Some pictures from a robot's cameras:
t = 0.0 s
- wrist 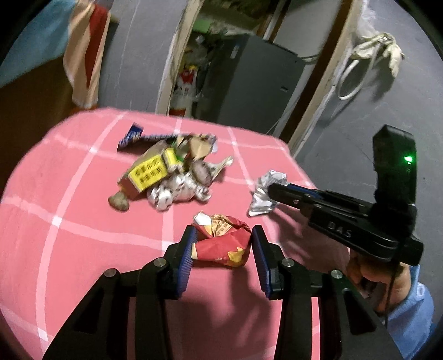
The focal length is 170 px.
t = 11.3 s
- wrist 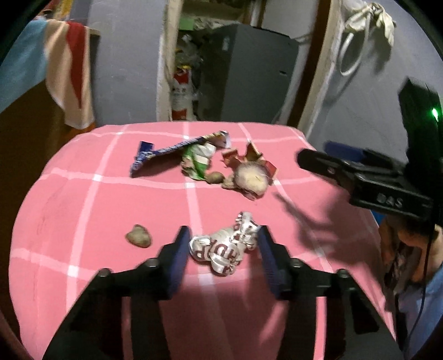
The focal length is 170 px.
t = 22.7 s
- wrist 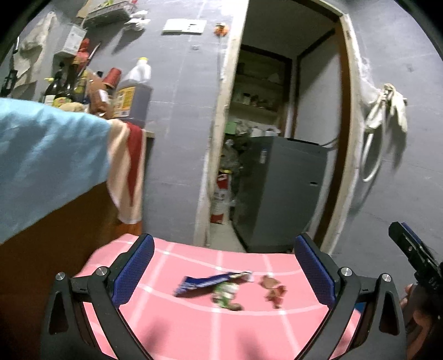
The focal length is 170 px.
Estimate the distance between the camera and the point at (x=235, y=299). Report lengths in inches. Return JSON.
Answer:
{"value_in": 9.1}
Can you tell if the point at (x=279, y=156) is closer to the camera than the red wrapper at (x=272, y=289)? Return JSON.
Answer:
{"value": false}
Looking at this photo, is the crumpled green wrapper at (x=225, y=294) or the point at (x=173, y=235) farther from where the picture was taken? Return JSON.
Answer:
{"value": "point at (x=173, y=235)"}
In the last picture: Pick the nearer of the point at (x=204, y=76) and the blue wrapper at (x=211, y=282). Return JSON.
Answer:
{"value": "blue wrapper at (x=211, y=282)"}
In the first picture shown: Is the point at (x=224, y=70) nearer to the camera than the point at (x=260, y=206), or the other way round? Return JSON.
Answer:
{"value": "point at (x=260, y=206)"}
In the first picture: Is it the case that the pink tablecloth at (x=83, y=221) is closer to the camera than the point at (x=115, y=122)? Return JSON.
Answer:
{"value": true}
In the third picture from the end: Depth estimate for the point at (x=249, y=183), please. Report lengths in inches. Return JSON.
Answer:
{"value_in": 9.6}
